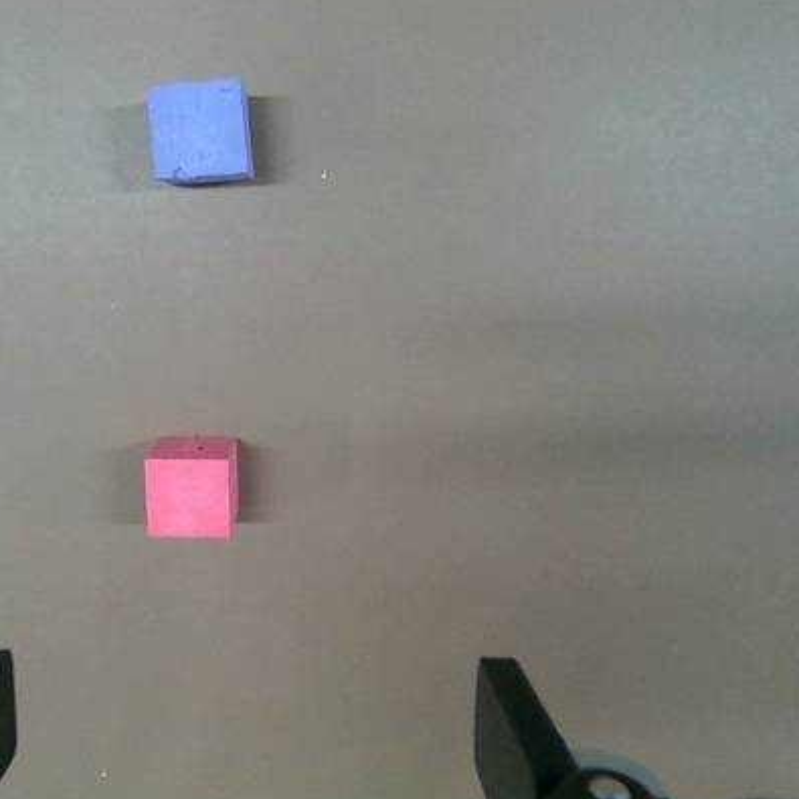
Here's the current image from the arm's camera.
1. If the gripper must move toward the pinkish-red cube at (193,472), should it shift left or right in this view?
Left
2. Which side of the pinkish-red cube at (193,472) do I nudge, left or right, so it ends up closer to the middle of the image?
Left
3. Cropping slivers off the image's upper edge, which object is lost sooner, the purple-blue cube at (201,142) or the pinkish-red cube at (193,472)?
The purple-blue cube
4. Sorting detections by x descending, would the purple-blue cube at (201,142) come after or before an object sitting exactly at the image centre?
After
